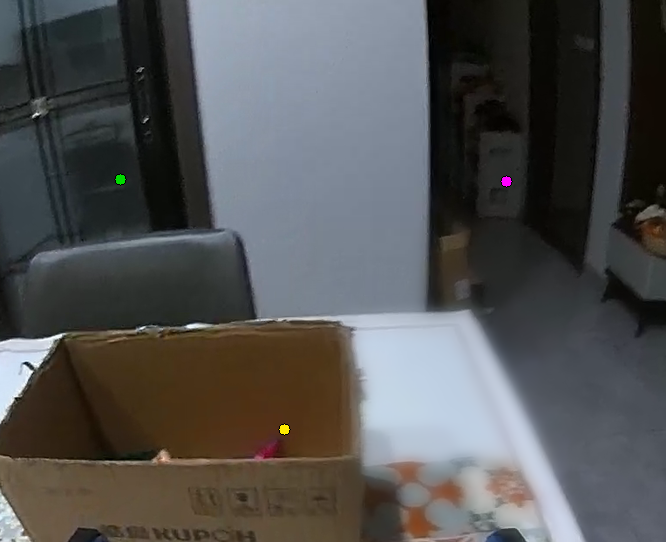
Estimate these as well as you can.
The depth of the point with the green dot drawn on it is 1.51 meters.
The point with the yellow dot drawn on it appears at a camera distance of 0.43 meters.
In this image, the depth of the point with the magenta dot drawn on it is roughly 3.51 meters.
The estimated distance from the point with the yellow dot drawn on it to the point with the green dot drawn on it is 1.30 meters.
